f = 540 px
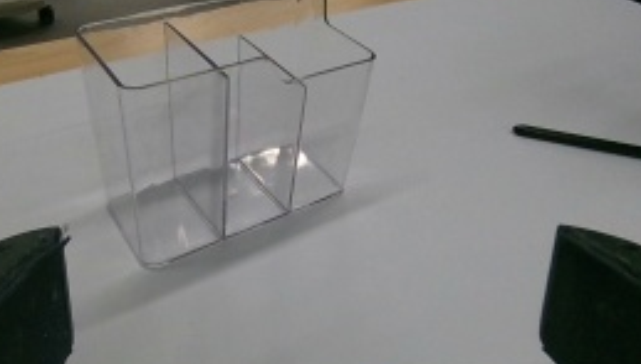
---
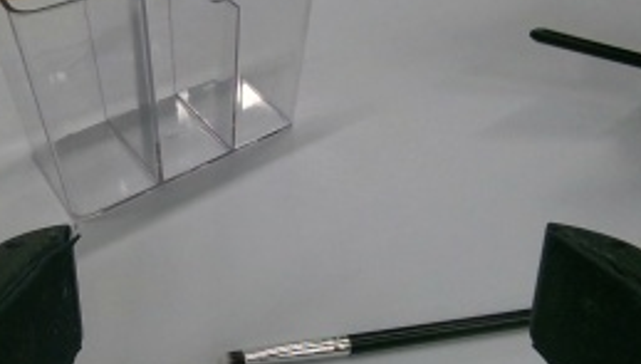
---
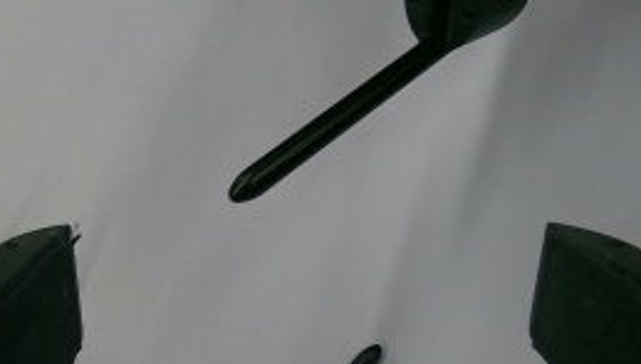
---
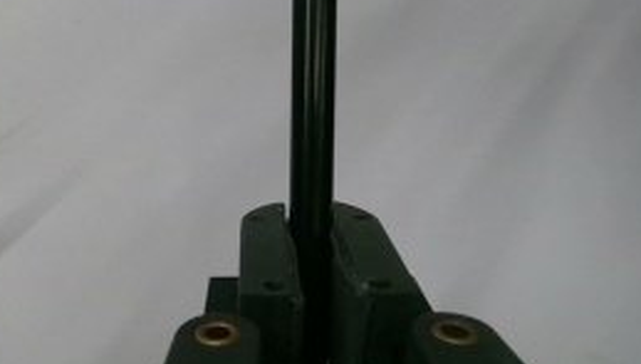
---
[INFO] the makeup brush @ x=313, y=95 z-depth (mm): 82
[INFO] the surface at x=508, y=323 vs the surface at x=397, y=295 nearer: surface at x=397, y=295
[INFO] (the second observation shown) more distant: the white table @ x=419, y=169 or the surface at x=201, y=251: white table @ x=419, y=169
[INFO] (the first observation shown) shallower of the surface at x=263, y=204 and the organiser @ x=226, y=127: organiser @ x=226, y=127
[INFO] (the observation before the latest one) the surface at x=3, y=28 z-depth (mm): 346
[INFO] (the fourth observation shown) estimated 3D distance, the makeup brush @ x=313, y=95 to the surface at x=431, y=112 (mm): 168
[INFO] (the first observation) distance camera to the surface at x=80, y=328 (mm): 223
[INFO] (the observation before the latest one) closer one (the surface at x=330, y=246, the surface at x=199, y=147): surface at x=330, y=246
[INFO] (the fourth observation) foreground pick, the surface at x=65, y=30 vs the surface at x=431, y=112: surface at x=431, y=112
